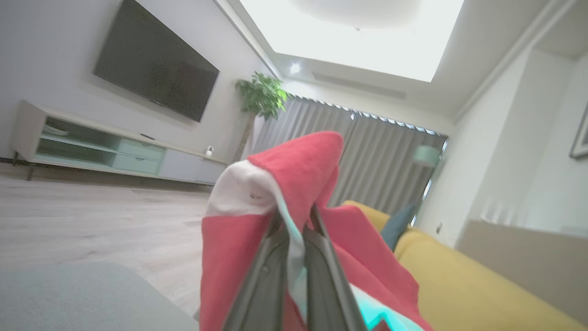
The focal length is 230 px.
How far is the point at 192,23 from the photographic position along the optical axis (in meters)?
2.390

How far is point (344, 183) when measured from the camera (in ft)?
12.308

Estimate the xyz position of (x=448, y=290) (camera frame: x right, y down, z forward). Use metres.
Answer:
(0.433, 0.299, 0.624)

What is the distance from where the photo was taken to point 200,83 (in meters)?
2.688

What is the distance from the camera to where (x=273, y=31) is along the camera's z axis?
2.901 metres

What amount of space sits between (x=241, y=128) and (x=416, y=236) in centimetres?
310.1

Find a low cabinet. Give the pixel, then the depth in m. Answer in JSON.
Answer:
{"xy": [92, 151], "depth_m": 1.871}

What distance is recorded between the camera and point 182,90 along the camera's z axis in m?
2.530

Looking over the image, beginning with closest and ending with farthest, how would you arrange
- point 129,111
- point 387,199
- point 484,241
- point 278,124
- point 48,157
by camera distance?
point 484,241, point 48,157, point 129,111, point 387,199, point 278,124

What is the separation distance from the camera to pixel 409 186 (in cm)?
344.2

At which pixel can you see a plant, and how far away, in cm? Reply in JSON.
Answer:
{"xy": [261, 96], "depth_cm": 346.7}

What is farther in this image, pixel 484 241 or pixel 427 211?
pixel 427 211

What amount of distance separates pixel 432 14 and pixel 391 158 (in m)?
2.068

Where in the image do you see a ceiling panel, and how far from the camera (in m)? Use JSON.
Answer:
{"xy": [358, 32], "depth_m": 2.306}

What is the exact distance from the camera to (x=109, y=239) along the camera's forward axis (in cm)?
126.4

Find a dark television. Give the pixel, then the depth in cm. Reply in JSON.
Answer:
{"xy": [156, 78], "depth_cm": 223.5}

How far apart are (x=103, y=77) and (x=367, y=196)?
11.415ft

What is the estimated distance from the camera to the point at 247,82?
3.359 m

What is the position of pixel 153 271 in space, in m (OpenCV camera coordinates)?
(-0.726, 0.450, 1.156)

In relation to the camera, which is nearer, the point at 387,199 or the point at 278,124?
the point at 387,199

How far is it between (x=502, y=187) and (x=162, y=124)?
10.397 ft
